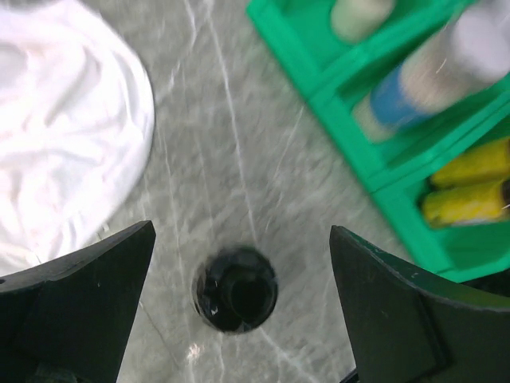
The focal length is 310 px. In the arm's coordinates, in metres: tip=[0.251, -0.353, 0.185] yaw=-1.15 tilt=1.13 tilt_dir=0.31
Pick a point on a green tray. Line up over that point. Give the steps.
Green tray: pixel (333, 72)
Going straight down, the gripper lands at: (208, 249)
Gap right in the image ≈ 0.109 m
Gap up in the image ≈ 0.173 m
Image right, in the arm's axes = (cos(yaw), sin(yaw)) = (cos(-1.15), sin(-1.15)) = (0.408, -0.913)
Image up, in the arm's axes = (-sin(yaw), cos(yaw)) = (0.913, 0.408)
Move = gap right × image right + gap up × image up = 0.109 × (0.408, -0.913) + 0.173 × (0.913, 0.408) = (0.202, -0.029) m
New position = tip + move = (0.251, -0.353) + (0.202, -0.029) = (0.453, -0.382) m
Distance to move = √(0.202² + (-0.029)²) = 0.204 m
Lined up before moving (within 0.02 m)? 0.204 ≥ 0.02, so no
